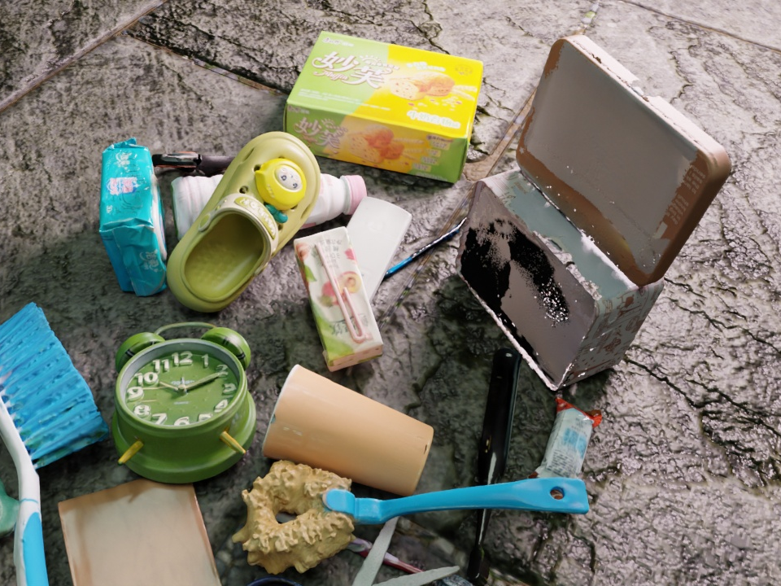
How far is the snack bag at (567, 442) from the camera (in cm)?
62.6
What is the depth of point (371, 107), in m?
0.85
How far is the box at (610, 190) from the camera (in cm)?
63.6
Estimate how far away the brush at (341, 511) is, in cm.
53.4
